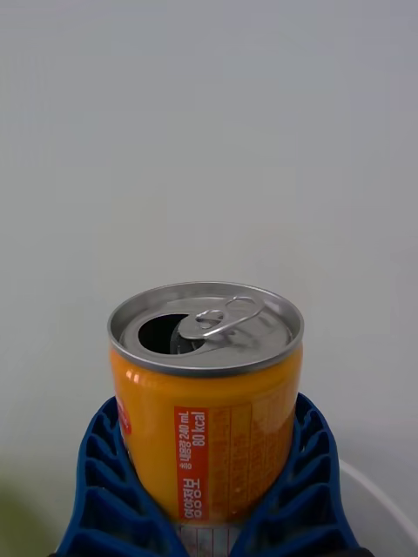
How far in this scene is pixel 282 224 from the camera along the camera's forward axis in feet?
0.645

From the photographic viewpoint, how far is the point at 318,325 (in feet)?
0.696

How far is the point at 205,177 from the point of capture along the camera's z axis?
0.195m

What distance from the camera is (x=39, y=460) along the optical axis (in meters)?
0.266

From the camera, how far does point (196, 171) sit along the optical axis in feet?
0.640

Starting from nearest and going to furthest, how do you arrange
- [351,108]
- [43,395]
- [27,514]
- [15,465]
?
[351,108], [43,395], [15,465], [27,514]

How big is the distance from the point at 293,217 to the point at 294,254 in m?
0.022

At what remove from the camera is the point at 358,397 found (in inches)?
8.80

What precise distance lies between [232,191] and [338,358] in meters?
0.123

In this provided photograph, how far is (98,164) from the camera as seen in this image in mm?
200

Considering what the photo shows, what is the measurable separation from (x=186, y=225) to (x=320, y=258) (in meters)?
0.081

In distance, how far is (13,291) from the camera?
230 millimetres

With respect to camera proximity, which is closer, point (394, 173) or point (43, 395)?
point (394, 173)

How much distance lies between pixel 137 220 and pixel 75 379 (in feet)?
0.405

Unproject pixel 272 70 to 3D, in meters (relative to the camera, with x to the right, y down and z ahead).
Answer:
(0.034, -0.111, 0.180)

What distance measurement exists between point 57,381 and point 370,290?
0.717 feet

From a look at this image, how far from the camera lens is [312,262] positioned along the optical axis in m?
0.201

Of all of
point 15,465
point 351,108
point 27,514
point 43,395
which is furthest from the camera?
point 27,514

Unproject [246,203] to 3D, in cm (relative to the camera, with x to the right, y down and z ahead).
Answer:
(2.2, -4.4, 19.6)

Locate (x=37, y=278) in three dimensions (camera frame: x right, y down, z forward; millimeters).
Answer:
(-112, -1, 225)

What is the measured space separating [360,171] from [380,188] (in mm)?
14

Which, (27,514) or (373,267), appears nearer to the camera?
(373,267)

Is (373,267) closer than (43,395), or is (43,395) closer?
(373,267)
